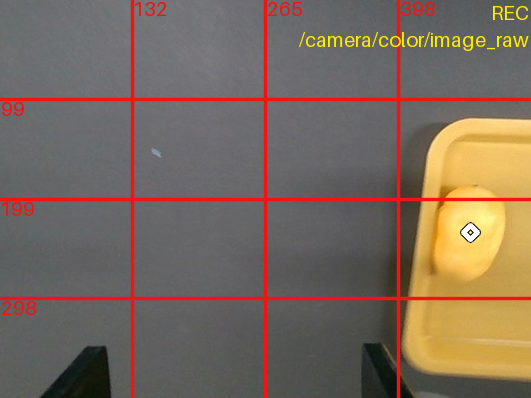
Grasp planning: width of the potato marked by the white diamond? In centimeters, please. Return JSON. {"result_cm": 6}
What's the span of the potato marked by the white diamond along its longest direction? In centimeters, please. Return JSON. {"result_cm": 9}
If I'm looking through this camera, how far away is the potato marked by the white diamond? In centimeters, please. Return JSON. {"result_cm": 39}
